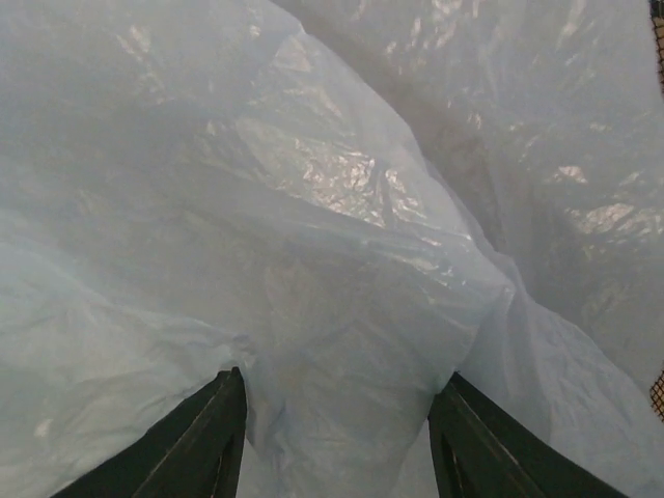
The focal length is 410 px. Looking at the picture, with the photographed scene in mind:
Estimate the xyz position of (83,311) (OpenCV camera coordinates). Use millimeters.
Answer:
(-54, 14, 88)

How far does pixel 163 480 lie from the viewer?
0.179ft

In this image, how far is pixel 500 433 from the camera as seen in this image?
6.2cm

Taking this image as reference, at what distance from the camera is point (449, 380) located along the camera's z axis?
8.4 centimetres

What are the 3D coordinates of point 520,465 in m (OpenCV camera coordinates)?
(0.026, 0.030, 0.055)

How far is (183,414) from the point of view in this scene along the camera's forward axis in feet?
0.227

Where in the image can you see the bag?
[342, 208]

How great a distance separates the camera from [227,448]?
0.275 feet

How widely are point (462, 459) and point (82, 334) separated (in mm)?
82

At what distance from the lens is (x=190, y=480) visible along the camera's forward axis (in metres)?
0.064

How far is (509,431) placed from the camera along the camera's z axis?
2.48 inches

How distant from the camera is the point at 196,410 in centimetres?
7.1
